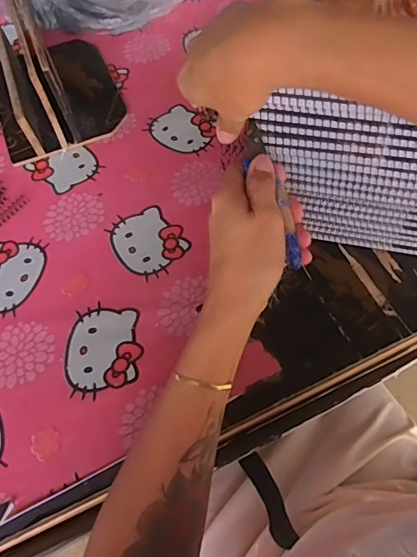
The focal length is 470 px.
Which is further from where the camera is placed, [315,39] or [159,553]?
[159,553]

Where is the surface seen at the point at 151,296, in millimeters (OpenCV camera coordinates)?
(-59, 17, 497)

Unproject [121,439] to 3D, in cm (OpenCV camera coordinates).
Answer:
(-7.6, 14.0, 43.8)

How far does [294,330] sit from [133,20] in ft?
1.725

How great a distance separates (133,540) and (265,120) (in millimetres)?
312

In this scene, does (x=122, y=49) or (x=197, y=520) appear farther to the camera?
(x=122, y=49)

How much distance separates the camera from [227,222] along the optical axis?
344mm

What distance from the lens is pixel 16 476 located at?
17.03 inches

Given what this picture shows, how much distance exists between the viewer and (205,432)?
13.24 inches

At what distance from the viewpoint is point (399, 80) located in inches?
9.42

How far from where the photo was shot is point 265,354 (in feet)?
1.516

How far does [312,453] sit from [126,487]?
0.304m

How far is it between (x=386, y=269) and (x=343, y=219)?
0.256 feet

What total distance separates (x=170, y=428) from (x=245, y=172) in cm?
19.5

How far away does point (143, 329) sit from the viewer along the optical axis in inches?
18.95

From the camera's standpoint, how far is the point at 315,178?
1.380 feet

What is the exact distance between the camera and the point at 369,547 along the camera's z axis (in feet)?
0.901

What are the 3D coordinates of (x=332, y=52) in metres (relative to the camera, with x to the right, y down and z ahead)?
(0.067, -0.123, 0.243)

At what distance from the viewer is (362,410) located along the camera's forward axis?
0.604 meters

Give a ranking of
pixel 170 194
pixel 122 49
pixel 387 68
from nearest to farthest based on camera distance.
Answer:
pixel 387 68 < pixel 170 194 < pixel 122 49

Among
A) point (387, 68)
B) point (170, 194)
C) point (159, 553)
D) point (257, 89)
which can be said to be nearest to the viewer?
point (387, 68)

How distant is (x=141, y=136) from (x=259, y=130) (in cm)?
25.7

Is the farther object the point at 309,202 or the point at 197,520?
the point at 309,202
